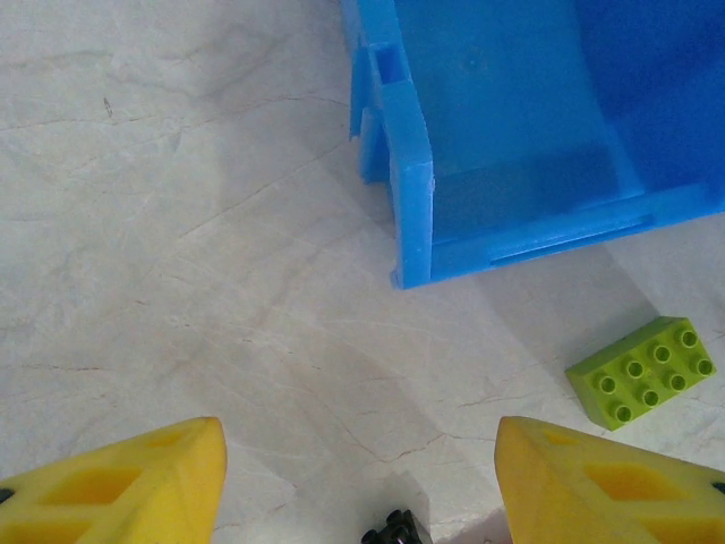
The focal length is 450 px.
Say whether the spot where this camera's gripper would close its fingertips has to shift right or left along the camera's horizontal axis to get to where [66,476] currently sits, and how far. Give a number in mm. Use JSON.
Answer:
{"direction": "left", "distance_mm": 45}

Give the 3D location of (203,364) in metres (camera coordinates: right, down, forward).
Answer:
(-0.080, 0.048, 0.233)

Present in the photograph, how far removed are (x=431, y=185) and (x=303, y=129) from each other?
0.128 metres

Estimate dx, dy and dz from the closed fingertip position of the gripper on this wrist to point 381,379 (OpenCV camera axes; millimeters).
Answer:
(13, 21, 143)

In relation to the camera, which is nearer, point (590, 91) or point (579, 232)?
point (579, 232)

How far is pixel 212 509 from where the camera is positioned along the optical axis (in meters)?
0.087

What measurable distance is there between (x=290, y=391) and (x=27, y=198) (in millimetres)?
174

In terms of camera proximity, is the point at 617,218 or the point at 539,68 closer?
the point at 617,218

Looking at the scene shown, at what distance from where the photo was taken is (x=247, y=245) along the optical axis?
9.38 inches

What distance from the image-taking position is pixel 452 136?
243 millimetres

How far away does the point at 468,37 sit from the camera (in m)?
0.248

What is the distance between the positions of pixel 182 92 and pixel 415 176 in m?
0.172

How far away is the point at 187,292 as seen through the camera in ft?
0.772

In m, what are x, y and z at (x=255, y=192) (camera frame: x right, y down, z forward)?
(-0.054, -0.044, 0.240)

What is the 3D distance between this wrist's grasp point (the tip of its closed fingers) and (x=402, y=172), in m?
0.077

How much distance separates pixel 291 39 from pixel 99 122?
11.5 cm

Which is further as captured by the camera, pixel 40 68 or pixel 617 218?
pixel 40 68

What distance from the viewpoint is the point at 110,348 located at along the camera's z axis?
0.760 feet

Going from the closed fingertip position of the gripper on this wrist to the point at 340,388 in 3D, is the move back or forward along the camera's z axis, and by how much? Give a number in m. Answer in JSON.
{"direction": "forward", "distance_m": 0.142}

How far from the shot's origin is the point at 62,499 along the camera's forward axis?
65 millimetres

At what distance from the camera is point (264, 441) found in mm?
232

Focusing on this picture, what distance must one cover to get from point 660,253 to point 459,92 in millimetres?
144

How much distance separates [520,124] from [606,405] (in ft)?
0.506

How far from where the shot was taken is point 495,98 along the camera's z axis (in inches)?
9.68

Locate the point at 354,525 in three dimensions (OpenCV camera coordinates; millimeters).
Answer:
(-1, 131, 230)
